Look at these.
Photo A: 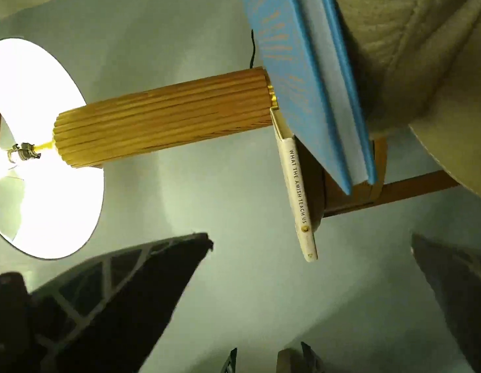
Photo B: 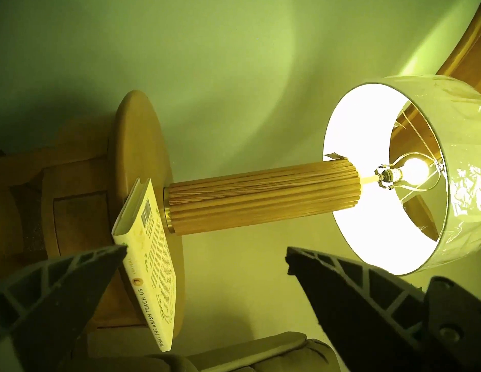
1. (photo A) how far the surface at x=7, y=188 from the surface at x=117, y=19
about 70.3 cm
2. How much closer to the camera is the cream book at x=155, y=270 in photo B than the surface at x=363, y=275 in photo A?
59.8 cm
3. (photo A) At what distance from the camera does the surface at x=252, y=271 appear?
about 91.9 cm
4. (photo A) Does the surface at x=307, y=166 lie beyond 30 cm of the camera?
yes
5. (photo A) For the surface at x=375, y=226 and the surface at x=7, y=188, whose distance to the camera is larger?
the surface at x=7, y=188
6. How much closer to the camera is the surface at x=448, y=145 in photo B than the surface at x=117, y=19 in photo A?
76.7 cm
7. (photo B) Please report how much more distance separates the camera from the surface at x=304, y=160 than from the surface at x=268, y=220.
about 70.3 cm
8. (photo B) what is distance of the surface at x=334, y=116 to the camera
about 69.5 cm
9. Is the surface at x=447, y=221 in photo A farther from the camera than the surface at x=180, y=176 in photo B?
no
